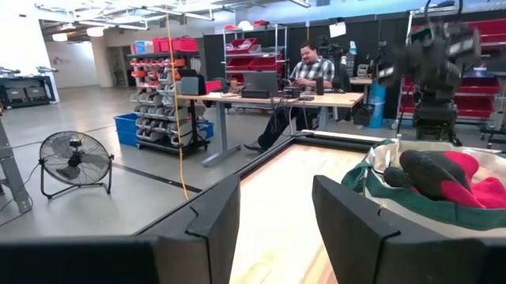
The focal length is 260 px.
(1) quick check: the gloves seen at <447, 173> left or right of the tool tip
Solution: right
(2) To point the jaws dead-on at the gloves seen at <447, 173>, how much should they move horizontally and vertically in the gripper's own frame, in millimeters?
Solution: 133 millimetres right; 30 millimetres down
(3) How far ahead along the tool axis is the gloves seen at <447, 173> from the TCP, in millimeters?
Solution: about 74 millimetres
